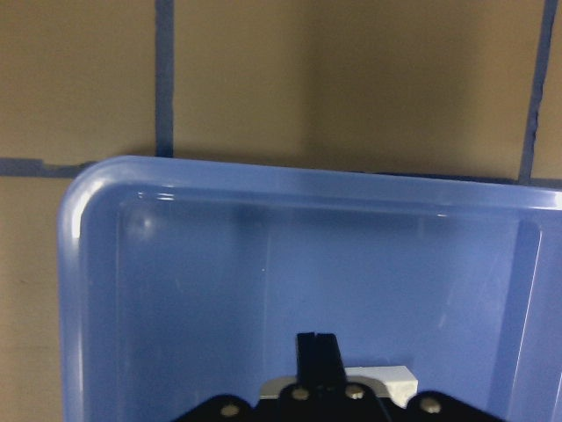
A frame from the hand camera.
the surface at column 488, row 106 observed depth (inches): 11.2
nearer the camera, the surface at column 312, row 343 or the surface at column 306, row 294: surface at column 312, row 343
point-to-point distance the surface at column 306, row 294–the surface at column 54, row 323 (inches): 6.5
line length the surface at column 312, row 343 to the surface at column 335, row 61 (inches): 7.4
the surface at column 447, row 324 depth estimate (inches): 11.9
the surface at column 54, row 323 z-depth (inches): 10.3
